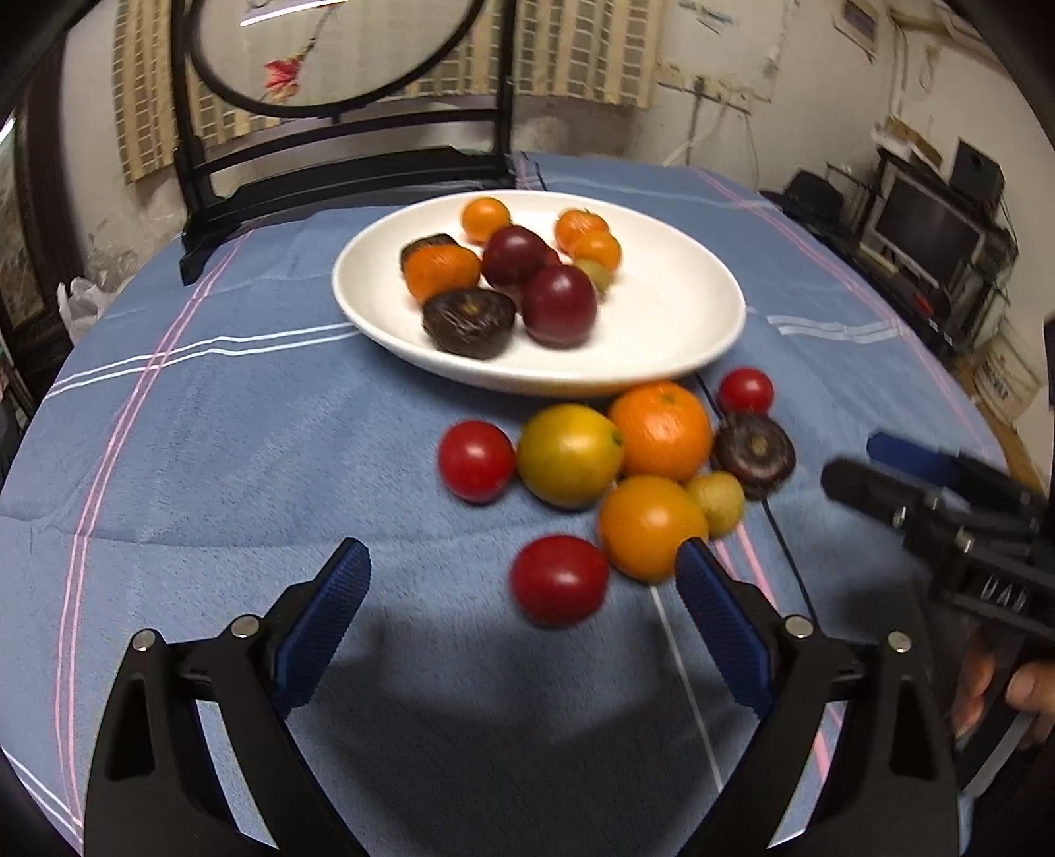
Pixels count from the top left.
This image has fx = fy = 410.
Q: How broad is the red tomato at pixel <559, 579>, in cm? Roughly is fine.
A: 3cm
